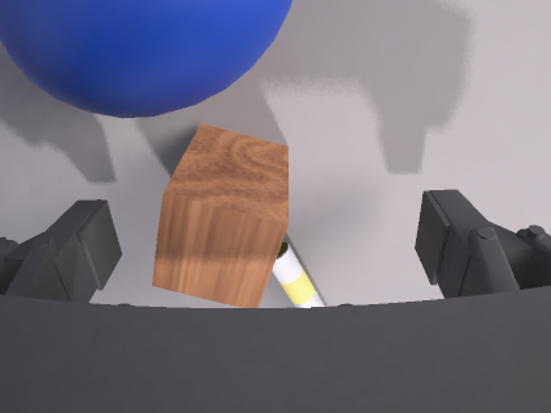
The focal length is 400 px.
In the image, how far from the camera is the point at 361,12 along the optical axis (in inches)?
4.10

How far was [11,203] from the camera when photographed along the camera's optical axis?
0.473 ft

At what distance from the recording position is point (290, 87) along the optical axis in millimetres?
117

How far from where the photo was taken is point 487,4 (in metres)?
0.10

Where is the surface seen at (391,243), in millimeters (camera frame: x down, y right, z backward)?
(14, 45, -148)

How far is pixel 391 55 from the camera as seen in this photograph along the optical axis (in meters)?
0.11

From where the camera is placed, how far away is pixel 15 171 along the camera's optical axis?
0.445ft

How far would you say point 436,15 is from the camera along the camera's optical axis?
10.3 cm

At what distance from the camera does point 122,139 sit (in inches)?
5.04

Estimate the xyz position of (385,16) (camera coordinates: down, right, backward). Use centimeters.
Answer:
(-5.6, 3.2, -10.4)
